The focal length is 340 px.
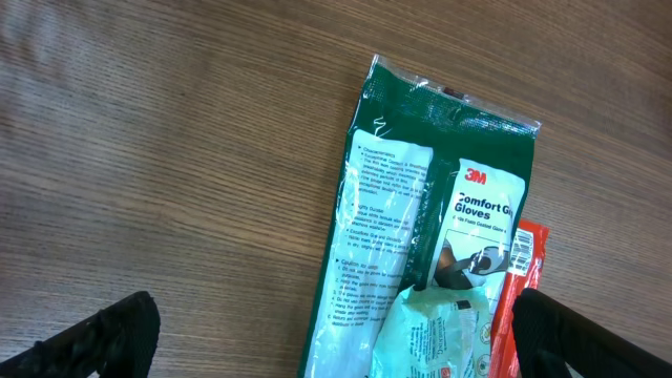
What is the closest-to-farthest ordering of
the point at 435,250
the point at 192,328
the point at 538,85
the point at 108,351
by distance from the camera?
the point at 108,351
the point at 192,328
the point at 435,250
the point at 538,85

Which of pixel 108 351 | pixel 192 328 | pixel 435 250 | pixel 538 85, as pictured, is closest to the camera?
pixel 108 351

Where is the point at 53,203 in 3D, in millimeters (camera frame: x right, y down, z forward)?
(-146, 7, 173)

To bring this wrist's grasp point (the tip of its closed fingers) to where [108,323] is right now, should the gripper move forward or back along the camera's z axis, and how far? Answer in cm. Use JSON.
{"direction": "back", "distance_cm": 2.3}

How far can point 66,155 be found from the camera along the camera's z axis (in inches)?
6.87

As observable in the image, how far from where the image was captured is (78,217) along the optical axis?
0.18 metres

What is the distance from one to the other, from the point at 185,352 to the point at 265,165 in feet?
0.38

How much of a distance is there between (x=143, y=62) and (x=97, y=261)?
11.0 centimetres

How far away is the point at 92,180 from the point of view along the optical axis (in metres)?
0.18

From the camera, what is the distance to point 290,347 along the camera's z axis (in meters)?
0.21

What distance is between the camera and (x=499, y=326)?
23.1 centimetres

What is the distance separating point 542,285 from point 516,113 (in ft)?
0.43

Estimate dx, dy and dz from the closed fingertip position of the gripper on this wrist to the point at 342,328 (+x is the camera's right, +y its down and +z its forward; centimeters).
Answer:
(0.4, 4.6, 10.0)

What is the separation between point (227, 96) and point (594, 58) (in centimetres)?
28.3

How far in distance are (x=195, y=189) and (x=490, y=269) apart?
19.2 centimetres

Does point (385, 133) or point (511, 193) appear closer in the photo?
point (385, 133)

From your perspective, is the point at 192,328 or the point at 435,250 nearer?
the point at 192,328

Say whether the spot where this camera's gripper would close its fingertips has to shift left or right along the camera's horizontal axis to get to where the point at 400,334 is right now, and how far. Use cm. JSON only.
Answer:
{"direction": "right", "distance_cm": 3.5}

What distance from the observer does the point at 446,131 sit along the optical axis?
0.22 meters

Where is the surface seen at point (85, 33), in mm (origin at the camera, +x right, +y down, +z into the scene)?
(-132, -82, 176)

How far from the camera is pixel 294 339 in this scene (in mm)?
207

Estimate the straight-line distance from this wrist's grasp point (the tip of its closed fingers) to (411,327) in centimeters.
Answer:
10.2

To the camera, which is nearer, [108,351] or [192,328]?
[108,351]

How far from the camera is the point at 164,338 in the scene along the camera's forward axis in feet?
0.62

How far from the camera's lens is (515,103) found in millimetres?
250

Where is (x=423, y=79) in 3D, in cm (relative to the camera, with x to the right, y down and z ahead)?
(5.7, -7.3, 22.3)

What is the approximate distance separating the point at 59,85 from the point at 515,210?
27.8 centimetres
